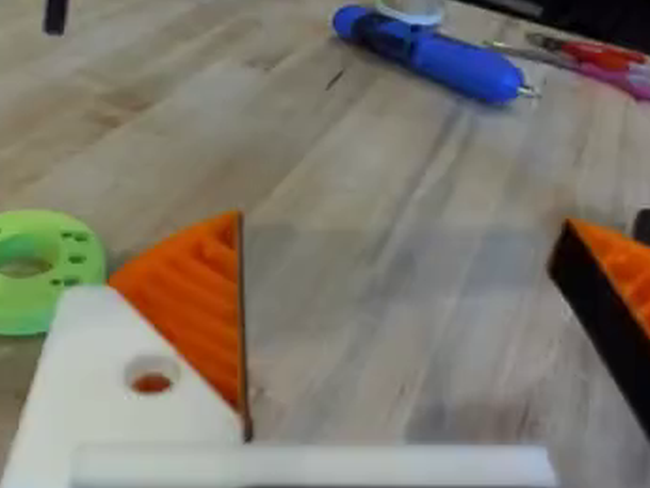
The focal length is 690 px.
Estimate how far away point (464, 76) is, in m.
0.654
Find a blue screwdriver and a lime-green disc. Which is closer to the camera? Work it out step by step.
Blue screwdriver: at (473, 70), depth ≈ 64.8 cm
Lime-green disc: at (25, 253), depth ≈ 40.3 cm
Depths: 40.3 < 64.8
Closer: lime-green disc
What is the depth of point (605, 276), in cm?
14.7
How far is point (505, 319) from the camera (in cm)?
42.2
